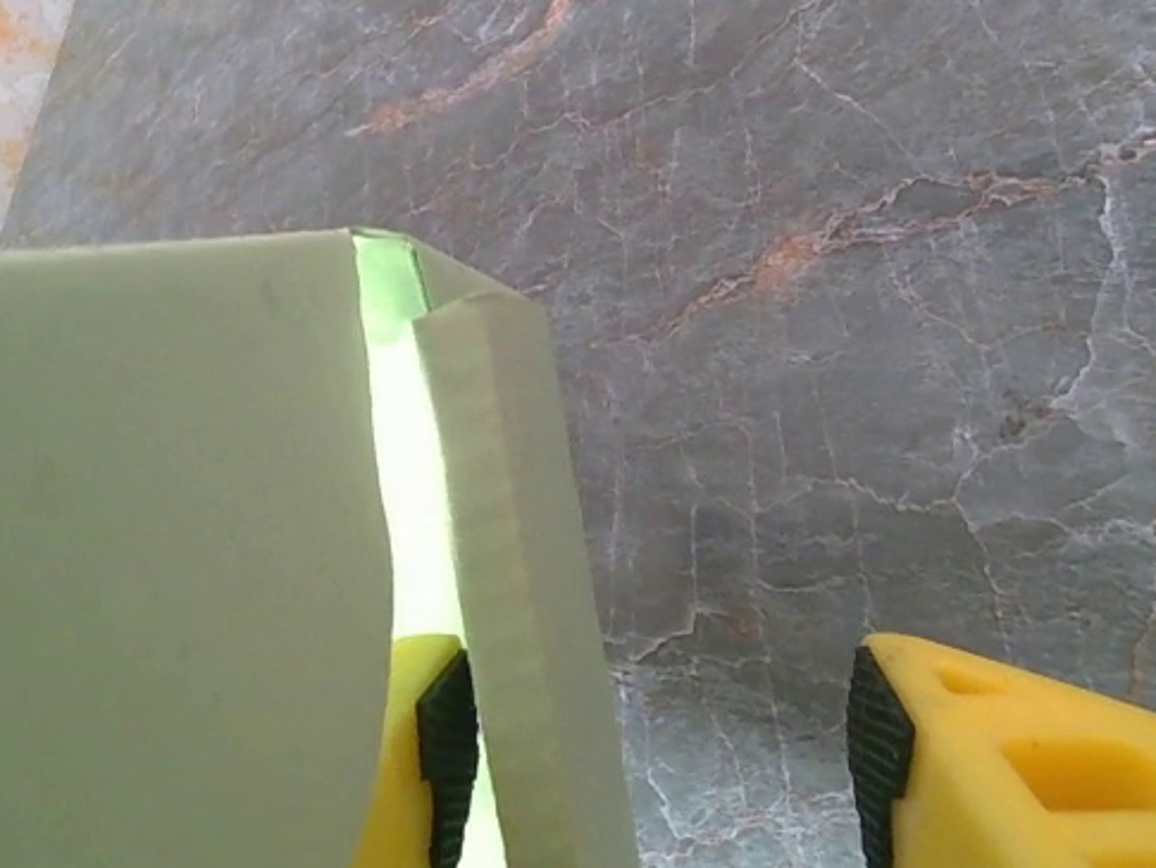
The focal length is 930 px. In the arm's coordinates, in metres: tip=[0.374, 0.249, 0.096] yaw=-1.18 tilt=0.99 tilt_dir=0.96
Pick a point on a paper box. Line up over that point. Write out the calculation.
Paper box: at (189, 468)
Going straight down, the gripper lands at: (661, 674)
Offset right in the picture ≈ 0.002 m
Offset up in the picture ≈ 0.014 m
Picture right, in the arm's axes = (cos(yaw), sin(yaw)) = (cos(-1.18), sin(-1.18)) = (0.381, -0.925)
Picture up, in the arm's axes = (-sin(yaw), cos(yaw)) = (0.925, 0.381)
Move = offset right × picture right + offset up × picture up = 0.002 × (0.381, -0.925) + 0.014 × (0.925, 0.381) = (0.014, 0.003) m
Goal = tip + move = (0.374, 0.249) + (0.014, 0.003) = (0.388, 0.252) m
Distance to move = √(0.014² + 0.003²) = 0.014 m
Lined up before the move (within 0.02 m)? 0.014 < 0.02, so yes
